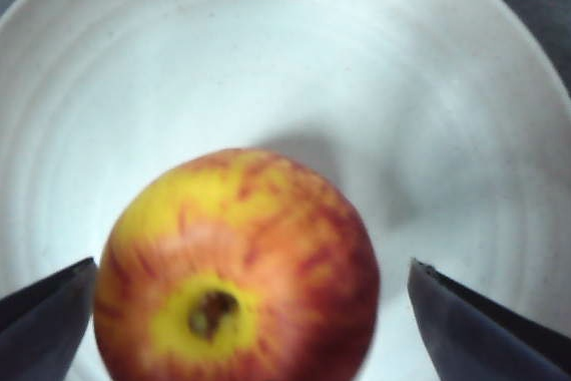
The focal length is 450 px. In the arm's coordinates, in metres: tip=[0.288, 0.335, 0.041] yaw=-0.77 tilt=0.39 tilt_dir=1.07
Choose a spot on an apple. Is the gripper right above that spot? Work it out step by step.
Apple: at (236, 329)
Where the gripper would land: (263, 270)
Offset right in the image ≈ -0.002 m
Offset up in the image ≈ -0.006 m
Image right, in the arm's axes = (cos(yaw), sin(yaw)) = (cos(-0.77), sin(-0.77)) = (0.718, -0.696)
Image up, in the arm's axes = (-sin(yaw), cos(yaw)) = (0.696, 0.718)
Move = offset right * image right + offset up * image up = -0.002 * (0.718, -0.696) + (-0.006) * (0.696, 0.718) = (-0.006, -0.003) m
Target = tip + move = (0.288, 0.335) + (-0.006, -0.003) = (0.282, 0.332) m
Distance to move = sqrt((-0.006)^2 + (-0.003)^2) = 0.007 m
Lined up (within 0.02 m)? 0.007 < 0.02, so yes
